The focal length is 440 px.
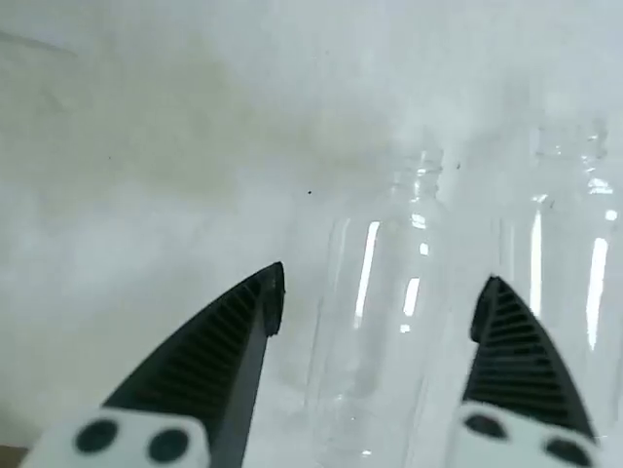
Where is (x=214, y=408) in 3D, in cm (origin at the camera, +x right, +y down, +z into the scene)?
(-2.0, 3.3, 8.3)

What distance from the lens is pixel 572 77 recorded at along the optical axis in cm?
15.5

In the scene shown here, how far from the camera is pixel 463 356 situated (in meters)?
0.18

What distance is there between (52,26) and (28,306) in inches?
3.59

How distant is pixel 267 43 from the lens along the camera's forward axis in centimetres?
13.7

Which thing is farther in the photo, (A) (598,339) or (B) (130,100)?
(A) (598,339)

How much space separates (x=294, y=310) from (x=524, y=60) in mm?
119

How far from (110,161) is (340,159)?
0.245 feet

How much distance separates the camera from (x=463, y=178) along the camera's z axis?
6.33 inches

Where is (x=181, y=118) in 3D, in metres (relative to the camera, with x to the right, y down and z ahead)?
(-0.044, -0.037, 0.140)

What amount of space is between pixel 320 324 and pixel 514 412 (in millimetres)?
97

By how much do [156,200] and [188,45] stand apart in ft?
0.16

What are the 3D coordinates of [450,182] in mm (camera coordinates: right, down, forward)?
(47, -19, 160)

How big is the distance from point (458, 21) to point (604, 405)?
182mm

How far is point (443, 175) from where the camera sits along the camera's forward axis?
15.9 cm

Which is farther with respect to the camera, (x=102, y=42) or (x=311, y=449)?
(x=311, y=449)

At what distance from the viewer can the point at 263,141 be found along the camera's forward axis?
146 millimetres

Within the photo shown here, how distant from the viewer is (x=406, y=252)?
0.17m

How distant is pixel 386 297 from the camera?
17.0cm

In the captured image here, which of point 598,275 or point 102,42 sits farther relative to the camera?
point 598,275

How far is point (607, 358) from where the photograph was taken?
0.20 meters
